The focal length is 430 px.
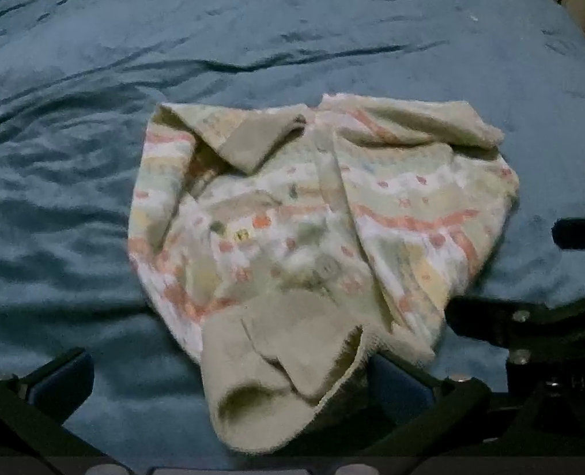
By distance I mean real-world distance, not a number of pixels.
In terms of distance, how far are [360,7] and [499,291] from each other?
0.726 metres

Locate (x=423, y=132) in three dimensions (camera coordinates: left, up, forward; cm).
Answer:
(-11.6, 9.0, 35.4)

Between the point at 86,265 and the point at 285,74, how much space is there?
347mm

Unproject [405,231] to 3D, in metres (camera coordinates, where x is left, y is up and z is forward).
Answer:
(-0.075, 0.004, 0.276)

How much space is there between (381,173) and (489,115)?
8.09 inches

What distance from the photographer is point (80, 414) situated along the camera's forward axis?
19.8cm

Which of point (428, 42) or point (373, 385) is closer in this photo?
point (373, 385)

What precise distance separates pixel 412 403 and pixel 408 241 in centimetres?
17.0

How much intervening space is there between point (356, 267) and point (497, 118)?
30.4 centimetres

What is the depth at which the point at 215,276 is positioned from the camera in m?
0.247

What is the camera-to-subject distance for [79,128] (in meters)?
0.435

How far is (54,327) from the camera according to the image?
0.238 m

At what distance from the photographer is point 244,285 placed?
0.788 ft

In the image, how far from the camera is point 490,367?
221 mm

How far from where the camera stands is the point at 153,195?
27.6 cm

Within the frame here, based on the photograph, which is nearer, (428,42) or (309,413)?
(309,413)

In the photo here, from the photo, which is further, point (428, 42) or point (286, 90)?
point (428, 42)

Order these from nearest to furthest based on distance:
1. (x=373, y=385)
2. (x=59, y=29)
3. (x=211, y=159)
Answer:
(x=373, y=385), (x=211, y=159), (x=59, y=29)

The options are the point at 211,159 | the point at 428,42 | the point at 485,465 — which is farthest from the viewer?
the point at 428,42

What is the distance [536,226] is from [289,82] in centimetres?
32.5

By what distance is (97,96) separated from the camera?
1.535ft

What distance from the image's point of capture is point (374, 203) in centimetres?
29.1

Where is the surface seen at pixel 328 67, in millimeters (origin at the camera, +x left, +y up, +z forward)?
(-52, 220, 527)
